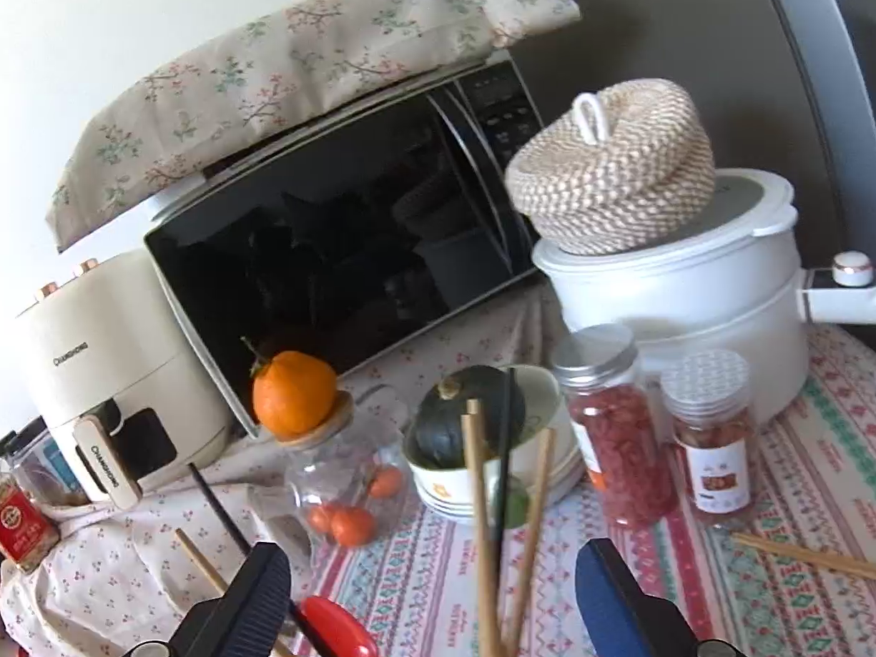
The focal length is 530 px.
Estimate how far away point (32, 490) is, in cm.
59.7
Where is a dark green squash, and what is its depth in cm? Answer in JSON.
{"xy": [441, 426], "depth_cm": 44.1}
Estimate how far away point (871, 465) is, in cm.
29.5
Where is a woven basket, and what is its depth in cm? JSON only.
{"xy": [620, 166], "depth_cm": 29.8}
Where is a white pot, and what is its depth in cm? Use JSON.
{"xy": [683, 294], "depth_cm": 33.1}
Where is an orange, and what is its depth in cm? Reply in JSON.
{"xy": [294, 392], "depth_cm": 44.7}
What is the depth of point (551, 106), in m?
0.62
